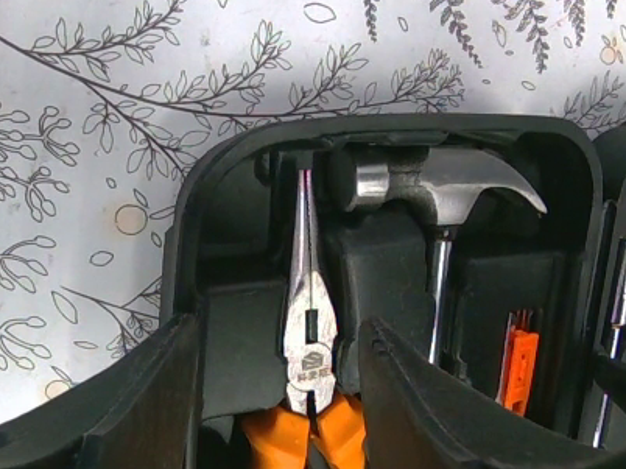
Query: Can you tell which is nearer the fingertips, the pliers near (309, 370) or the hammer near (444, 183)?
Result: the pliers
